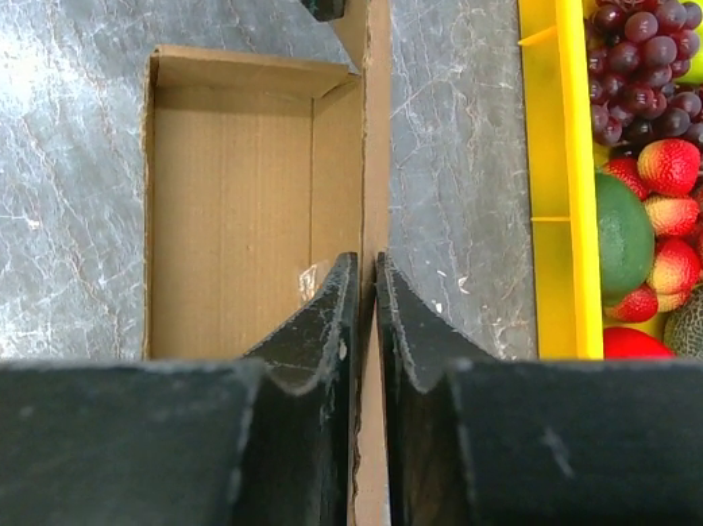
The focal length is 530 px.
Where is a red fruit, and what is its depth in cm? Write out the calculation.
Pixel: (668, 162)
Edge pixels: (669, 139), (669, 194)
Apparent size = 194 − 139 = 55 px
True size ≈ 3.7 cm
Distance = focal length × true size ÷ apparent size = 530 × 3.7 ÷ 55 = 35.7 cm
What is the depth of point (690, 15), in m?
0.36
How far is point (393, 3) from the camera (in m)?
0.34
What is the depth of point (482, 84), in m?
0.37
